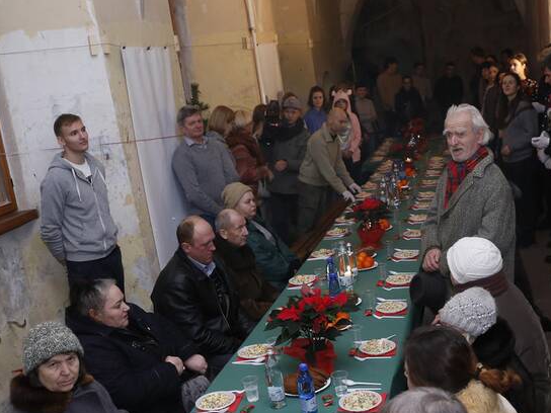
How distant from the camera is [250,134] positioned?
908cm

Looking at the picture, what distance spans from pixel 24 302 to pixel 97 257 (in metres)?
0.89

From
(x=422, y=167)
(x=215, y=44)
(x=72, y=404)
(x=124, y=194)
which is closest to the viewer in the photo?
(x=72, y=404)

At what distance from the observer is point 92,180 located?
246 inches

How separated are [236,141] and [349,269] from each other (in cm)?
402

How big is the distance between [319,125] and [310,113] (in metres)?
0.26

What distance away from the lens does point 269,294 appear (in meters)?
5.78

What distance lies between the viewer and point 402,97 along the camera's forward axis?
15.5 m

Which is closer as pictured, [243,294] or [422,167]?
[243,294]

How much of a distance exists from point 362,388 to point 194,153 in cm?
476

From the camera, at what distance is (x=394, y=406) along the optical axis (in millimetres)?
2188

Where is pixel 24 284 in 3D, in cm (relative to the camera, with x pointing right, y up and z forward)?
(-224, -71, 664)

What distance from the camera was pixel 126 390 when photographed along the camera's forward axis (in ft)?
13.2

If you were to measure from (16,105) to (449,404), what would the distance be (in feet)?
19.3

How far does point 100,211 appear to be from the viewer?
6.25 meters

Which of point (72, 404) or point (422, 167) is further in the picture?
point (422, 167)

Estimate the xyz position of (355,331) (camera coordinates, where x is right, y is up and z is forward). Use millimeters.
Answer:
(456, -717, 4120)

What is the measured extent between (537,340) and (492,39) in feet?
69.3

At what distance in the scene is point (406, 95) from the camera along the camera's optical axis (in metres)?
15.5

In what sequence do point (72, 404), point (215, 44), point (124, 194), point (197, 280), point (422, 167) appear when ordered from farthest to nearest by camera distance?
point (215, 44), point (422, 167), point (124, 194), point (197, 280), point (72, 404)

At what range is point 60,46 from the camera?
6965mm

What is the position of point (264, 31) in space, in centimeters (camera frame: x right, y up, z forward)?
(-18, 314, 1352)

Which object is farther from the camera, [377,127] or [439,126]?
[439,126]
